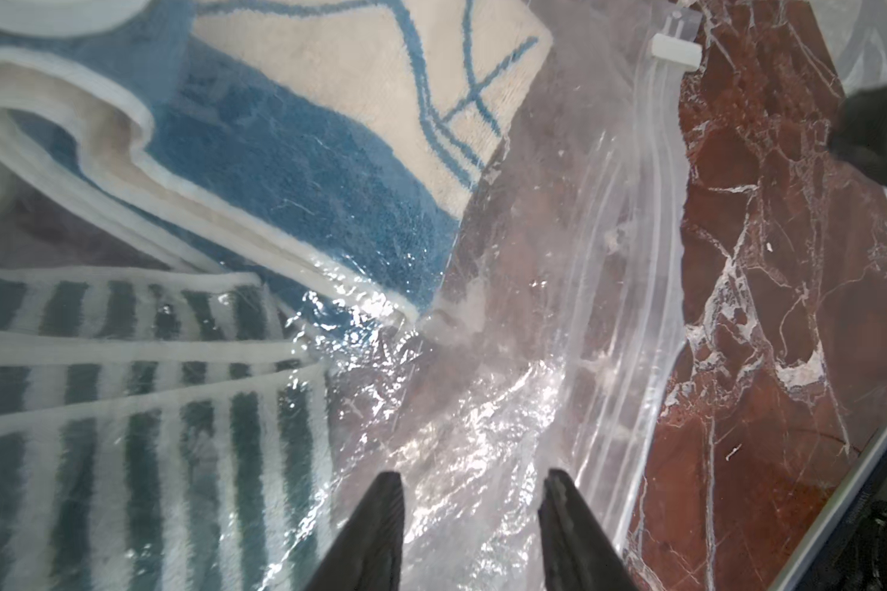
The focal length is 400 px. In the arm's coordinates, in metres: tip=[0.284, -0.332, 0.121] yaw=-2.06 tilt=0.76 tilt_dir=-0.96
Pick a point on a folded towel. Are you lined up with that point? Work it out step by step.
Folded towel: pixel (349, 50)
Spot straight below the gripper: (385, 419)
Offset right in the image ≈ -0.030 m
Offset up in the image ≈ 0.141 m
Image right, in the arm's axes = (cos(yaw), sin(yaw)) = (cos(-2.06), sin(-2.06)) = (-0.470, -0.883)
Image up, in the arm's axes = (-sin(yaw), cos(yaw)) = (0.883, -0.470)
Move = offset right × image right + offset up × image up = -0.030 × (-0.470, -0.883) + 0.141 × (0.883, -0.470) = (0.139, -0.040) m
New position = tip + move = (0.284, -0.332) + (0.139, -0.040) = (0.423, -0.372) m
Distance to move = √(0.139² + (-0.040)²) = 0.145 m
Lined up (within 0.02 m)? 0.145 ≥ 0.02, so no
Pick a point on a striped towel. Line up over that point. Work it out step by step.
Striped towel: pixel (86, 466)
Spot straight below the gripper: (385, 419)
Offset right in the image ≈ -0.099 m
Offset up in the image ≈ -0.003 m
Image right, in the arm's axes = (cos(yaw), sin(yaw)) = (cos(-2.06), sin(-2.06)) = (-0.470, -0.883)
Image up, in the arm's axes = (-sin(yaw), cos(yaw)) = (0.883, -0.470)
Move = offset right × image right + offset up × image up = -0.099 × (-0.470, -0.883) + (-0.003) × (0.883, -0.470) = (0.044, 0.089) m
New position = tip + move = (0.284, -0.332) + (0.044, 0.089) = (0.328, -0.243) m
Distance to move = √(0.044² + 0.089²) = 0.099 m
Already lined up (within 0.02 m)? 0.099 ≥ 0.02, so no
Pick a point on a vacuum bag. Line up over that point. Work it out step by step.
Vacuum bag: pixel (552, 292)
Spot straight below the gripper: (385, 419)
Offset right in the image ≈ 0.093 m
Offset up in the image ≈ 0.060 m
Image right, in the arm's axes = (cos(yaw), sin(yaw)) = (cos(-2.06), sin(-2.06)) = (-0.470, -0.883)
Image up, in the arm's axes = (-sin(yaw), cos(yaw)) = (0.883, -0.470)
Move = offset right × image right + offset up × image up = 0.093 × (-0.470, -0.883) + 0.060 × (0.883, -0.470) = (0.009, -0.110) m
New position = tip + move = (0.284, -0.332) + (0.009, -0.110) = (0.293, -0.442) m
Distance to move = √(0.009² + (-0.110)²) = 0.110 m
Already lined up (within 0.02 m)? 0.110 ≥ 0.02, so no
